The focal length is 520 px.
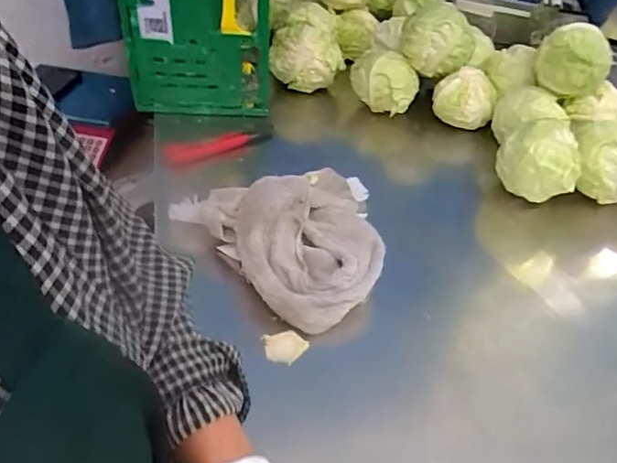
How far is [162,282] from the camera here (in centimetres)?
35.4

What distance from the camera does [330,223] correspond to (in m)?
0.63

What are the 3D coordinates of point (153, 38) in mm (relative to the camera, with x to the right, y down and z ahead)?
(-229, -287, 805)

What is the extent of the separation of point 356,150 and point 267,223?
388 millimetres

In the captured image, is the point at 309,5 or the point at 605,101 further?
the point at 309,5

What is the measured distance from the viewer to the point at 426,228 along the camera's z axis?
0.81 meters

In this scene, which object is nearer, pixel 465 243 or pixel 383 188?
pixel 465 243

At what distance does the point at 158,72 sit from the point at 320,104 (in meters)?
0.29

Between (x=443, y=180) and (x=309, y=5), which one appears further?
(x=309, y=5)

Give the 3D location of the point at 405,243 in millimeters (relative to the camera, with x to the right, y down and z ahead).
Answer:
(148, 19, 785)

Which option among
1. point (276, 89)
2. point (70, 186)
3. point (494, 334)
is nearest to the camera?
point (70, 186)

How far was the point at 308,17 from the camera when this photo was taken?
99.5cm

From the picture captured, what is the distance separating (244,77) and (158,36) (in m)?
0.14

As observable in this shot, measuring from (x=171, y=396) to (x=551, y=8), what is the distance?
1041 millimetres

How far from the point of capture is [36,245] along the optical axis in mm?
199

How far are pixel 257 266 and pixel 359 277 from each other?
0.362 ft

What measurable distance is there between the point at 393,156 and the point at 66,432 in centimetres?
75.2

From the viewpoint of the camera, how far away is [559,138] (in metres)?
0.70

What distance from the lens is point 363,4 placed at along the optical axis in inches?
41.15

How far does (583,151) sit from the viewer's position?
719 millimetres

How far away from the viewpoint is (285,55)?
92.4 cm

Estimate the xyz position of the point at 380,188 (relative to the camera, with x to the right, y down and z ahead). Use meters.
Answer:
(0.121, -0.071, 0.865)

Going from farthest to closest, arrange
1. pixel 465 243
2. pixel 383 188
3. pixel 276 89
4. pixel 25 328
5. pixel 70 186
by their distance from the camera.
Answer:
pixel 276 89
pixel 383 188
pixel 465 243
pixel 70 186
pixel 25 328
